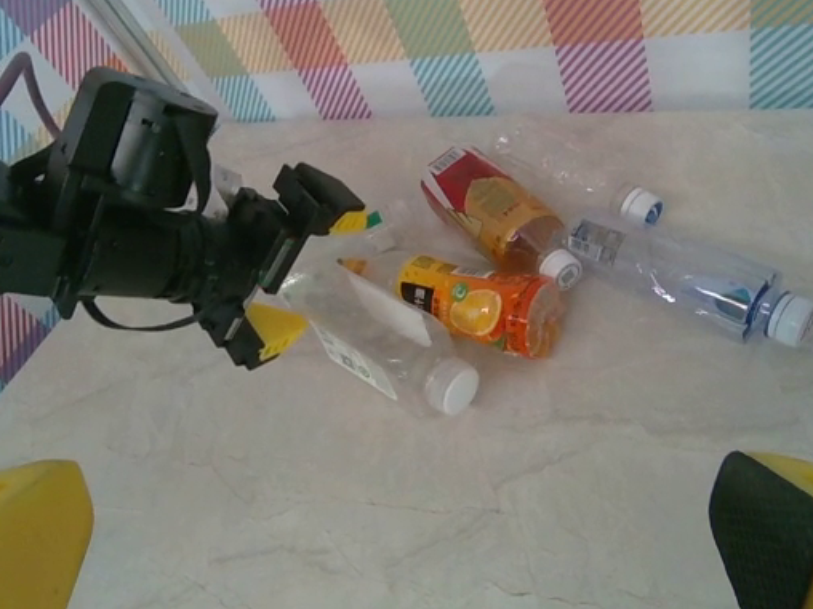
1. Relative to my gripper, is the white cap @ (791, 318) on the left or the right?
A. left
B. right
B
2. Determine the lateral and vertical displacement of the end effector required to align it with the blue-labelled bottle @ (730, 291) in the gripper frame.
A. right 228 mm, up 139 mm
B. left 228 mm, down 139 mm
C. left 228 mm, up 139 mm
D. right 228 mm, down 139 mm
D
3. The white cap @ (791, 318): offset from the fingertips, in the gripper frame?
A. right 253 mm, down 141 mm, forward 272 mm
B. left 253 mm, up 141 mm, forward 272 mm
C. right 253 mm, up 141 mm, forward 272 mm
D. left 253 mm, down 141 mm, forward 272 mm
A
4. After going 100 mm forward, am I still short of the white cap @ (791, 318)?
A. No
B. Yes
B
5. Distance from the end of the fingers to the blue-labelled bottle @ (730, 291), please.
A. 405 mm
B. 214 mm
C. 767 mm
A
